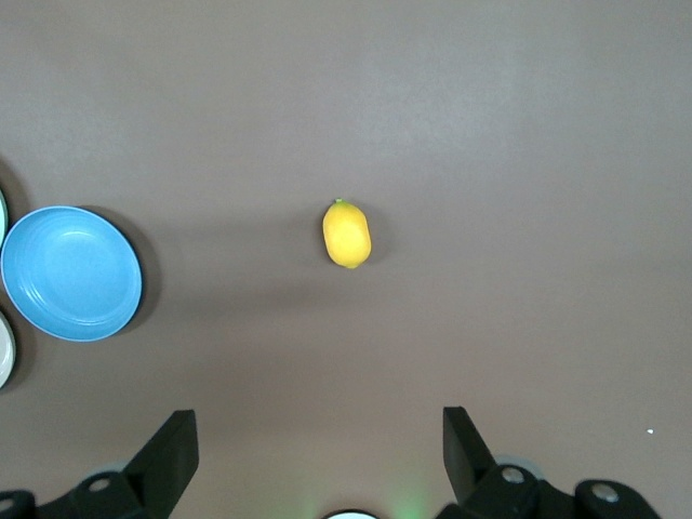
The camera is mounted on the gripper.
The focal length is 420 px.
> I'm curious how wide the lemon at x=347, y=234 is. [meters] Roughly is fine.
0.06 m
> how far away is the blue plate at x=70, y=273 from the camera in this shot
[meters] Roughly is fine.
0.60 m
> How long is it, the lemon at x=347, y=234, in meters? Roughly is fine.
0.09 m
